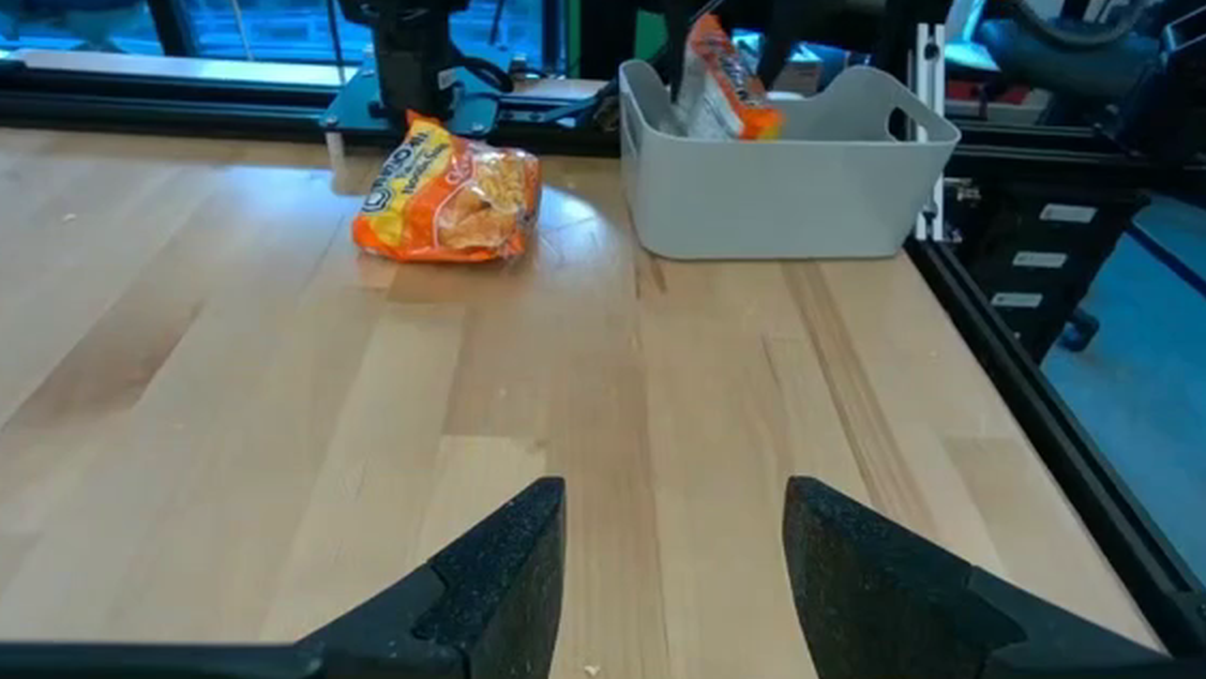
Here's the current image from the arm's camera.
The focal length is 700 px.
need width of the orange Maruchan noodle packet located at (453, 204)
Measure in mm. 99
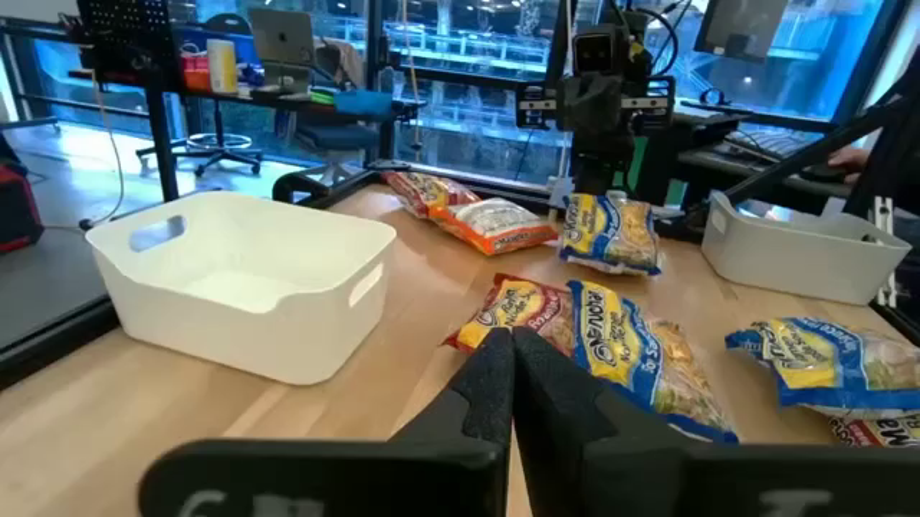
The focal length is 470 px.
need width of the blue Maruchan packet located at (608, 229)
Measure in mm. 114
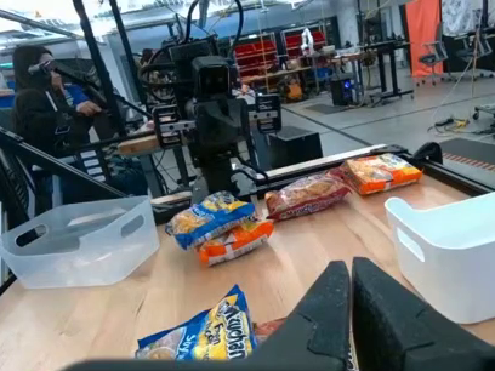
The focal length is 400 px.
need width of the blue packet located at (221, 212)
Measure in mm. 99
